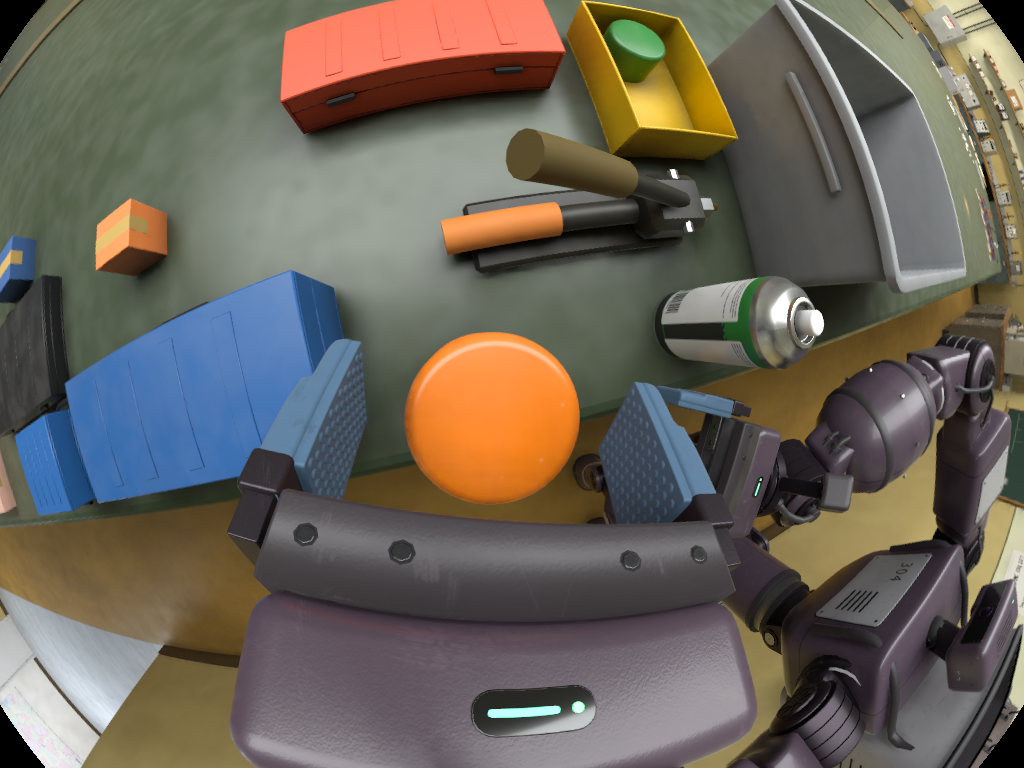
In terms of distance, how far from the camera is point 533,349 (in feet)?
0.410

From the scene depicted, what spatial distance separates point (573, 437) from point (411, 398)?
5.9 cm

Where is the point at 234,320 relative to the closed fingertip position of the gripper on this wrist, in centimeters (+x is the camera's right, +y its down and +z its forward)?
(-17.2, -4.7, 5.3)

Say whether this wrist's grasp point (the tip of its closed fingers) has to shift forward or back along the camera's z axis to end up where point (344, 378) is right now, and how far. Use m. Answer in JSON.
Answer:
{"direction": "back", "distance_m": 0.033}

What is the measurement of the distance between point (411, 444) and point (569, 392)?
5.9cm

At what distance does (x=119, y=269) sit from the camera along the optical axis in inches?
7.69

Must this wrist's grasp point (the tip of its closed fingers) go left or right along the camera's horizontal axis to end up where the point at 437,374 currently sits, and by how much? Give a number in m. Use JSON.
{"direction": "left", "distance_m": 0.019}

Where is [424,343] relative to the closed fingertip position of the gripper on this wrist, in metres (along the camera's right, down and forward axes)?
(-0.065, -0.040, 0.157)

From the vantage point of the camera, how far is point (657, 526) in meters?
0.071

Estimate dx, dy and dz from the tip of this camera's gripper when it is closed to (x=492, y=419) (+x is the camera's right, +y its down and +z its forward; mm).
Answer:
(0, 6, -6)

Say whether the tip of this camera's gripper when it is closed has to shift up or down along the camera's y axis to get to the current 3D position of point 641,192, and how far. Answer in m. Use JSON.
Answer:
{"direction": "up", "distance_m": 0.131}

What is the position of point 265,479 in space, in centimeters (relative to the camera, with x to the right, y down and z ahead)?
(-5.3, 2.0, 6.4)

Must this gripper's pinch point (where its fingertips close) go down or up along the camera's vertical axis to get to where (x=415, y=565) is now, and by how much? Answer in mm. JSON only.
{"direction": "down", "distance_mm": 24}

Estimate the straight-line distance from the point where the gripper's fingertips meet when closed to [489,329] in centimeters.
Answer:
17.2

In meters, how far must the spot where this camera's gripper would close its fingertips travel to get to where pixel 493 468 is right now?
0.024

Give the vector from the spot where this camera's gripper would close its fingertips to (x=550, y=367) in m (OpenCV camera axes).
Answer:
(0.020, -0.012, -0.005)

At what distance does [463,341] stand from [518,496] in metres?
0.060

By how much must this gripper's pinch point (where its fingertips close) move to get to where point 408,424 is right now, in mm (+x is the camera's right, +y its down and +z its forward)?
(-29, 7, -9)

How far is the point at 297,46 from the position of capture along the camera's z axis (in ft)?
0.582

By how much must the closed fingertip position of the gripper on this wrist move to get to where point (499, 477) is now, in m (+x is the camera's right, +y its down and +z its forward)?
(0.002, 0.027, -0.003)
